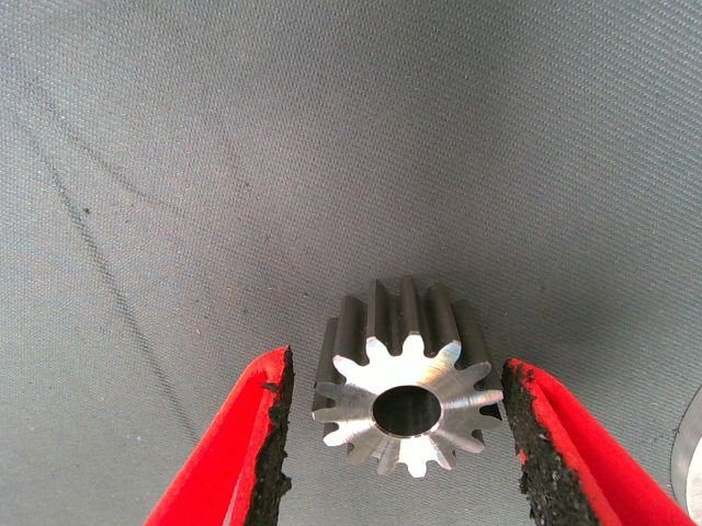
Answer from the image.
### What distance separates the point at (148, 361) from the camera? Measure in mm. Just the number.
124

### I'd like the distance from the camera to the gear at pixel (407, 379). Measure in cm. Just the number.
8

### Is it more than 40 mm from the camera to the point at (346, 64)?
Yes

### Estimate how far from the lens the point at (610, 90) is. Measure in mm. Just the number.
88

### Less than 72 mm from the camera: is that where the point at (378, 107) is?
No

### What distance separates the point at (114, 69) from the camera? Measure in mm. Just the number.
89

